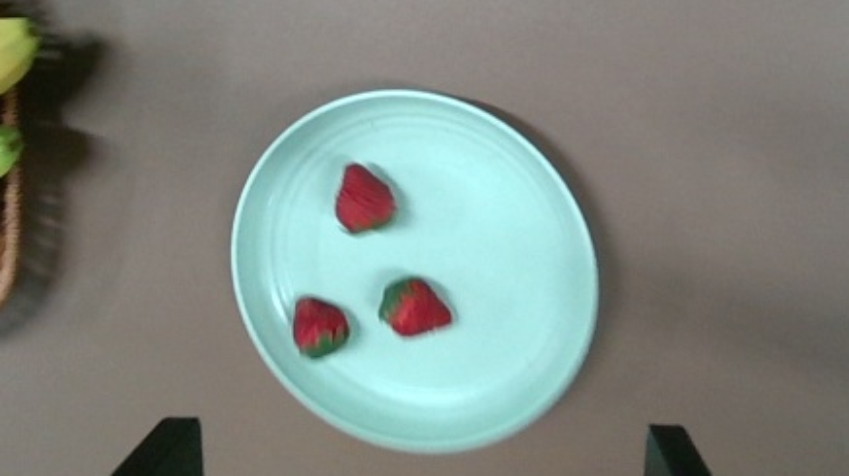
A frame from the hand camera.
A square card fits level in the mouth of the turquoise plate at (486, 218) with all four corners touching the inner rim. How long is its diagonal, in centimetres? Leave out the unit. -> 18.9
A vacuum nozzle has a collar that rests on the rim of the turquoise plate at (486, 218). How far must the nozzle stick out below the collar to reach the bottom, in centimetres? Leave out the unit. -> 2.0
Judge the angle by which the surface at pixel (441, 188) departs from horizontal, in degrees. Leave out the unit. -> 2
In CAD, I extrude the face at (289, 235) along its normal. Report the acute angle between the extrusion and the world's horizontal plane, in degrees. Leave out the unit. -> 71
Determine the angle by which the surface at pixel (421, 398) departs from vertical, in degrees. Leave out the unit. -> 67
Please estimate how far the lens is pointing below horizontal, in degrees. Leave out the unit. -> 67
